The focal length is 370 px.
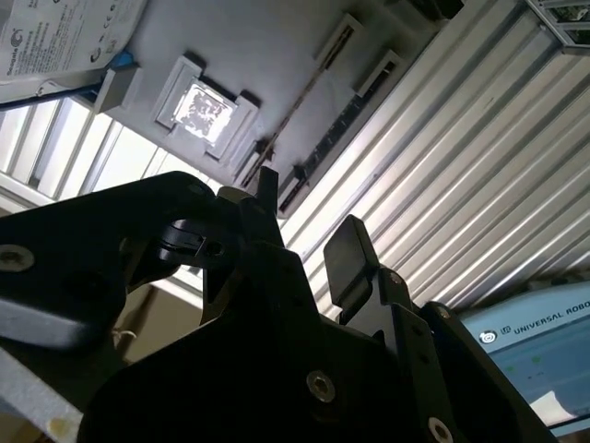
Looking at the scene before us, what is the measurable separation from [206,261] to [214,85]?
201 mm

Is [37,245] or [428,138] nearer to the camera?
[37,245]

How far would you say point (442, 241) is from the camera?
1.123 feet

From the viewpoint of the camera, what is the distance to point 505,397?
0.270 feet

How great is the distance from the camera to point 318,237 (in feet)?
1.12

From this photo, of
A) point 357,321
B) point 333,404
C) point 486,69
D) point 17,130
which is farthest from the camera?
point 17,130

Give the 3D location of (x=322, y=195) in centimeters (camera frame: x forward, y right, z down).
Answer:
(31.9, 2.4, -2.2)

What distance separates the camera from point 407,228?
1.103 ft

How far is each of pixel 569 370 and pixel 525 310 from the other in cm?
11.0

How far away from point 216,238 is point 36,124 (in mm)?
279

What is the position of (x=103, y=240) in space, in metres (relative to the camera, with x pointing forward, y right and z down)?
(0.076, -0.040, 0.004)

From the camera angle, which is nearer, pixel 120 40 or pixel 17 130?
pixel 120 40

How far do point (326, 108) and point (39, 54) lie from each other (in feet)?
0.59

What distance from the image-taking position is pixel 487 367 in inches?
3.58

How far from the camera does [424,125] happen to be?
0.29 m

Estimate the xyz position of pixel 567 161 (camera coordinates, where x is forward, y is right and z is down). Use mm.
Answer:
(305, 231, -50)

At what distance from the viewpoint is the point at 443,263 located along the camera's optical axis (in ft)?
1.16

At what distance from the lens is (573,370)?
380mm

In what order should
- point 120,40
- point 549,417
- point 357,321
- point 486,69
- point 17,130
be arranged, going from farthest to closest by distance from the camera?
point 549,417 > point 17,130 > point 486,69 > point 120,40 > point 357,321

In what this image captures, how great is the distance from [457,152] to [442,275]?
0.13 metres

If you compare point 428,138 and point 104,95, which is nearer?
point 104,95

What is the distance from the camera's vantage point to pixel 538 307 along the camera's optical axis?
33.8 centimetres

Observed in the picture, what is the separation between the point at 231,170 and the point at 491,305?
11.86 inches
